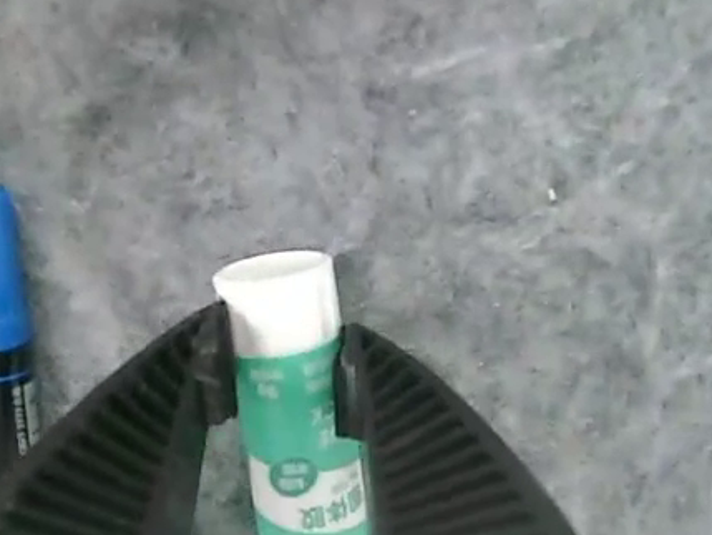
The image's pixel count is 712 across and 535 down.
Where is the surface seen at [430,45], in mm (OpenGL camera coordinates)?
(13, 38, -128)

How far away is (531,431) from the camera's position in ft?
0.494

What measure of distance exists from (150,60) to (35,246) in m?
0.037

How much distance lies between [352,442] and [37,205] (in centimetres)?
6.6

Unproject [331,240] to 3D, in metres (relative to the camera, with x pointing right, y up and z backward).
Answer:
(-0.004, 0.005, -0.134)

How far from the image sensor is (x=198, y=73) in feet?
0.401

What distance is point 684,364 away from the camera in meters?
0.153

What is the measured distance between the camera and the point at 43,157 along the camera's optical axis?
0.121 m

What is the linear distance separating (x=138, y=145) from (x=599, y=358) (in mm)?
94

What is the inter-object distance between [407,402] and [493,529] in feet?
0.081

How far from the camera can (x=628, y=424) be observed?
154 millimetres

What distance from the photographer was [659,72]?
137mm

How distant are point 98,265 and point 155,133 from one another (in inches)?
0.97

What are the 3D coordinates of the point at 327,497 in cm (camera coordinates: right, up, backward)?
(-0.5, -3.8, -13.0)

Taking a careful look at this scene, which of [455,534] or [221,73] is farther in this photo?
[221,73]

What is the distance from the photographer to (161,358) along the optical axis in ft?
0.373

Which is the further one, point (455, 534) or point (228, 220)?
point (228, 220)

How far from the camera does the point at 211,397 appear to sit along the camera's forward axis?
11.4 centimetres

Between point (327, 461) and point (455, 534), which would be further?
point (327, 461)

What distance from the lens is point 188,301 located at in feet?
0.431

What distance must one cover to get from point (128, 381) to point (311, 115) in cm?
5.3
